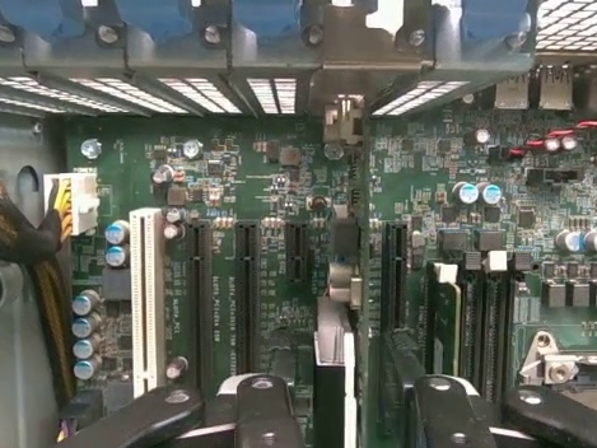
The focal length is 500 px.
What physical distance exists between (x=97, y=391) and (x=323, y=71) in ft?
0.580

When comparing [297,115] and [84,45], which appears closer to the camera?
[84,45]

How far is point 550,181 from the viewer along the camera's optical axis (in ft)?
0.647

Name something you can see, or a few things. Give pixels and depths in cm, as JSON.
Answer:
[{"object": "motherboard", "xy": [289, 208], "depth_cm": 21.1}]

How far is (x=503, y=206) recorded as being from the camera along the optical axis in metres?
0.212

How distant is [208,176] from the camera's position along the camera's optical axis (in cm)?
20.9

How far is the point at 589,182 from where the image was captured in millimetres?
211

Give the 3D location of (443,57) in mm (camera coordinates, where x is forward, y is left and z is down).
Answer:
(99, -29, -34)

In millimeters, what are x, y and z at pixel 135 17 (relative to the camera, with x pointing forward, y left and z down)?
(87, 29, -37)

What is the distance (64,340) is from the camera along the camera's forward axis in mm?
208

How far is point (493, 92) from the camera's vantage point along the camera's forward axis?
0.633 ft

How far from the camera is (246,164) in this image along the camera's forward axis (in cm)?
20.9

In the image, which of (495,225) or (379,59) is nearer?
(379,59)

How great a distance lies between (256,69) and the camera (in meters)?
0.103

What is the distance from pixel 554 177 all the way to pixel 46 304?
0.209m

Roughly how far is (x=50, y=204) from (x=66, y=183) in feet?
0.035

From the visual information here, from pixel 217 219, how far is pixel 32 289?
0.076 metres
